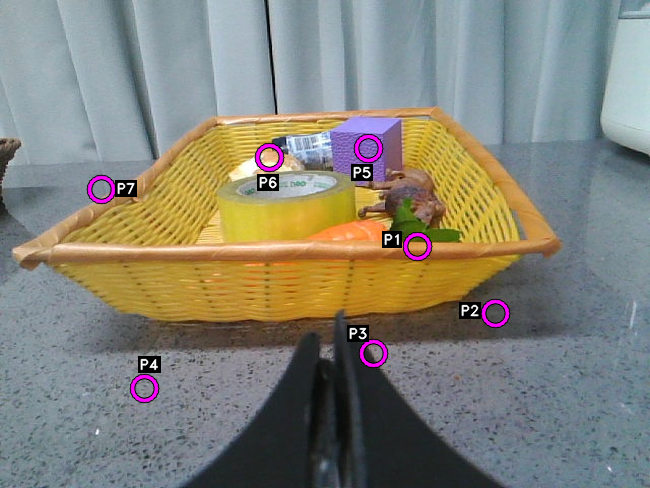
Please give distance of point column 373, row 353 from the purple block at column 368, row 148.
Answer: Approx. 28.0cm.
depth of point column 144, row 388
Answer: Approx. 26.7cm.
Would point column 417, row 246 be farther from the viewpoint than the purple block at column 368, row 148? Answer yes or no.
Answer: No.
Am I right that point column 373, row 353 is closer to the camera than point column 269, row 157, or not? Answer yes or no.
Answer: Yes.
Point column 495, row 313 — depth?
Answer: Approx. 31.4cm.
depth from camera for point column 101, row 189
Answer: Approx. 63.6cm.
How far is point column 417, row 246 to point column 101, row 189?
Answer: Approx. 50.4cm.
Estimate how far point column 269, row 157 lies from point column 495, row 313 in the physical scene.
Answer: Approx. 27.7cm.
